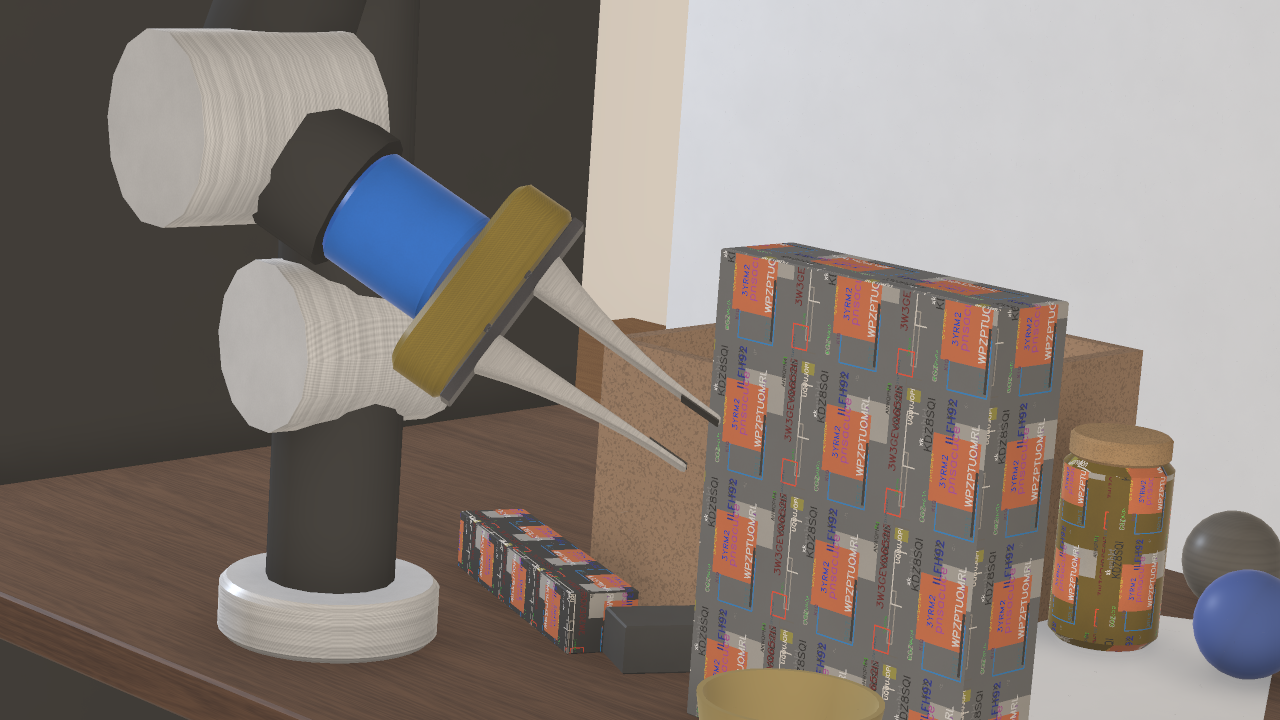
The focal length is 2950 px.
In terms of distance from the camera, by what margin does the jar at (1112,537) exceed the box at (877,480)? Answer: about 0.28 m
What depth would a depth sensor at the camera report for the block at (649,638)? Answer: about 1.72 m
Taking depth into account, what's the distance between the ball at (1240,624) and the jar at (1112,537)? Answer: about 0.10 m
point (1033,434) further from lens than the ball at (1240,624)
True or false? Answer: false
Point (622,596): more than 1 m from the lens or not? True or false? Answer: true
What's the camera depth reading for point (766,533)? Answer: about 1.60 m
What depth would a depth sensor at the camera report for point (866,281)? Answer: about 1.53 m
